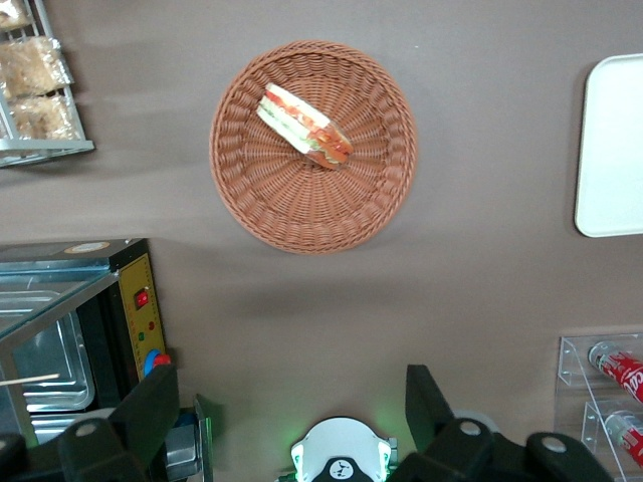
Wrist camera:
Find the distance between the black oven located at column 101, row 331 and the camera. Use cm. Approximately 52.3 cm.
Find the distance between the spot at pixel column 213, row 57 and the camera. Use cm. Approximately 56.9 cm.
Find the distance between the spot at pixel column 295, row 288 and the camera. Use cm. Approximately 66.0 cm.
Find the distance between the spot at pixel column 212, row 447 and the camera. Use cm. Approximately 74.7 cm.
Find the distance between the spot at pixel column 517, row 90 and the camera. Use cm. Approximately 57.3 cm.
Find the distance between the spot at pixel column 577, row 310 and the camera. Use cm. Approximately 65.9 cm.
